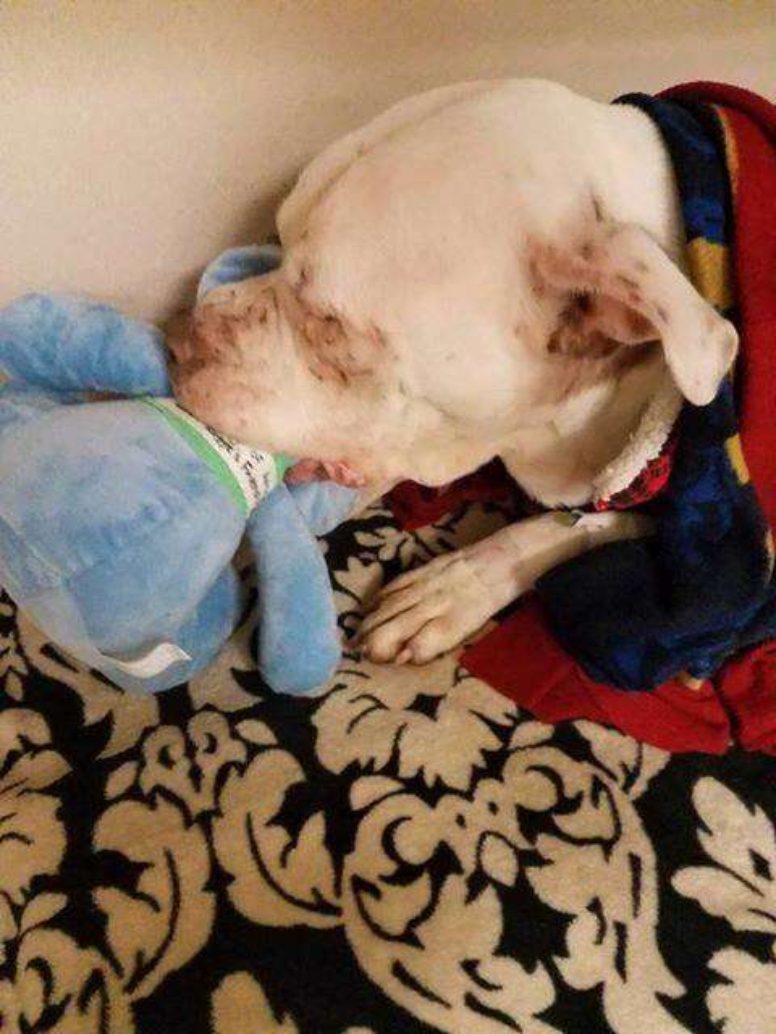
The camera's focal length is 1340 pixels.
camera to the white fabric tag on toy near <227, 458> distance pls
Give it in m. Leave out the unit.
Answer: 0.815
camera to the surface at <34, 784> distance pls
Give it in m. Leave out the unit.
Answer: 0.839
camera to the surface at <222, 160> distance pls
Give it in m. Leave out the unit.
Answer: 0.884
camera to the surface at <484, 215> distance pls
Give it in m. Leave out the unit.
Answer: 0.755
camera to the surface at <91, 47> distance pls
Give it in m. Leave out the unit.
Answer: 0.787
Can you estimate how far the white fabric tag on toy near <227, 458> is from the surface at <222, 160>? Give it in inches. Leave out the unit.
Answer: 8.3
